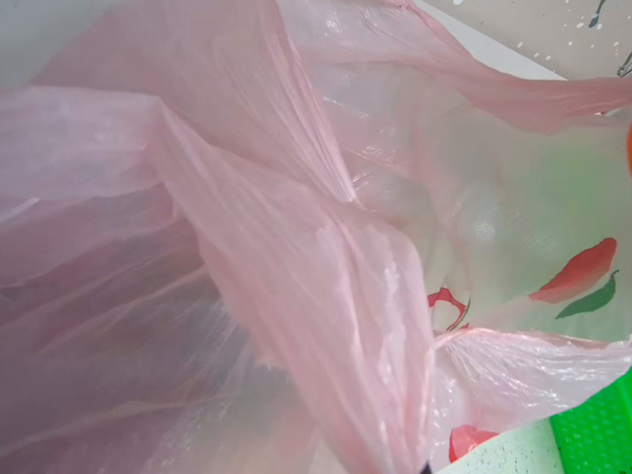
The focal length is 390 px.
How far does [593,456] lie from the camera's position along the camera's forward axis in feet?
0.993

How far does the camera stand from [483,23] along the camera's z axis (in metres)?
0.585

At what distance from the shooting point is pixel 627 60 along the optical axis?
654 millimetres

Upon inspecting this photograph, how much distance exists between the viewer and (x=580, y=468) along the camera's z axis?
317 mm

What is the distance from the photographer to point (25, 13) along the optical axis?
29.7cm

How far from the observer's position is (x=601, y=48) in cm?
63.3
